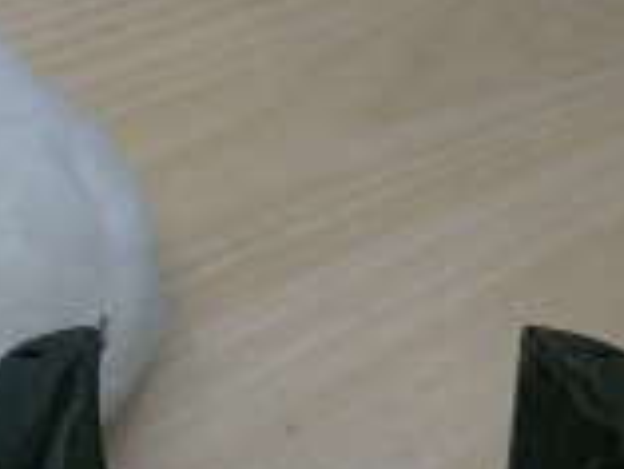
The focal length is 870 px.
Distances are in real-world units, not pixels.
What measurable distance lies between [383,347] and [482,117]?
79 millimetres

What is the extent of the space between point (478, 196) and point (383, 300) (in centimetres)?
4.1

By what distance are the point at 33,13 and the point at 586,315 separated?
0.484ft

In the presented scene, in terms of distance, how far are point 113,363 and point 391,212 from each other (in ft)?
0.251

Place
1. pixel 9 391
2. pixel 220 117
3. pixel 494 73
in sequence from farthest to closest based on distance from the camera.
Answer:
pixel 494 73 > pixel 220 117 > pixel 9 391

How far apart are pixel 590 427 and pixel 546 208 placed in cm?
12.2

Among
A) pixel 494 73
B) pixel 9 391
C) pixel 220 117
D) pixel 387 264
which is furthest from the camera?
pixel 494 73

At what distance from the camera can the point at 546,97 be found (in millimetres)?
230

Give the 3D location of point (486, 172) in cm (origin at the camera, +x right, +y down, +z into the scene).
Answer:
(4.0, -1.4, 20.5)

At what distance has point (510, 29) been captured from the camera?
24.8cm

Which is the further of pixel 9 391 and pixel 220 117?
pixel 220 117

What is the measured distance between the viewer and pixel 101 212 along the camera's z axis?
145 millimetres

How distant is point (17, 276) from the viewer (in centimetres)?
13.0

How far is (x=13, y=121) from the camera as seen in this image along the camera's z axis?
146mm

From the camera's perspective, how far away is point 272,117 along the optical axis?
20.4cm

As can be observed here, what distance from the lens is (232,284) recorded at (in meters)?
0.167

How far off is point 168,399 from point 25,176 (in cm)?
4.4

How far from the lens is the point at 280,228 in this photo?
180 millimetres

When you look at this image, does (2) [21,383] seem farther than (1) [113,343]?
No

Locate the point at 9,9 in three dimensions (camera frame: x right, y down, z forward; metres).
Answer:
(-0.075, -0.055, 0.214)

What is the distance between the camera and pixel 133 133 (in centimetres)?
19.1

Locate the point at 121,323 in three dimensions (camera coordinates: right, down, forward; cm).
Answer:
(-3.2, 1.5, 13.9)

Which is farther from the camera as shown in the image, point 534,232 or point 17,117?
point 534,232
